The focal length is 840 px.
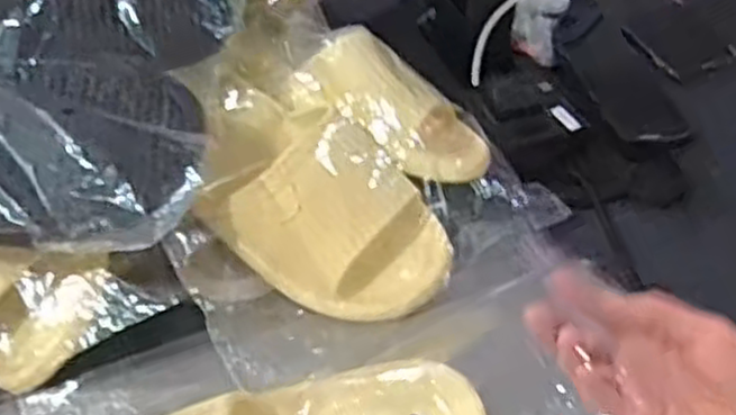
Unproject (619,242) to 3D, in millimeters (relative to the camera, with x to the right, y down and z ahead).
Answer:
(179, 24, 593)

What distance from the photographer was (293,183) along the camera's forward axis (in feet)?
1.66

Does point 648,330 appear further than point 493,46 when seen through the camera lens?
No

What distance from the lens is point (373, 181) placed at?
0.52 metres

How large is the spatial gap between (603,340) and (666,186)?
0.738ft

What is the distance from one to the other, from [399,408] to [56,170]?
0.23 m

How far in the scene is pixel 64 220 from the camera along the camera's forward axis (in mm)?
433

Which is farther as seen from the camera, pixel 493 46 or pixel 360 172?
pixel 493 46

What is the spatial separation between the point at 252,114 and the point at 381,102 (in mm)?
86

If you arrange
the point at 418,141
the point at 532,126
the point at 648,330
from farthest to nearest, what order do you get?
the point at 532,126
the point at 418,141
the point at 648,330

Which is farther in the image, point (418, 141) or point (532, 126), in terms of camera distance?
point (532, 126)

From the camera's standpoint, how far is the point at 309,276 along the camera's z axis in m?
0.52

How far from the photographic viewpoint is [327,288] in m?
0.52

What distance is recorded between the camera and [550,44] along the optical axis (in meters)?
0.72

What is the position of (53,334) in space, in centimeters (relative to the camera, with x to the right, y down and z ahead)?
(-17.7, 7.1, 48.5)

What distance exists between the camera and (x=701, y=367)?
41.8 cm

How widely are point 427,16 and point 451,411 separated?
38.5 centimetres

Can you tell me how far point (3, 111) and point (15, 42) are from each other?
0.185 feet

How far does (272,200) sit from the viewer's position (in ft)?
1.66

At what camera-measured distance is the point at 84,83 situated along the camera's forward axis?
480 millimetres

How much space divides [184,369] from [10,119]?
0.562 feet

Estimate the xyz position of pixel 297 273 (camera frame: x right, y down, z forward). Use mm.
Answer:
(-43, 40, 517)

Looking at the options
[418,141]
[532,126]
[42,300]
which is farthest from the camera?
[532,126]
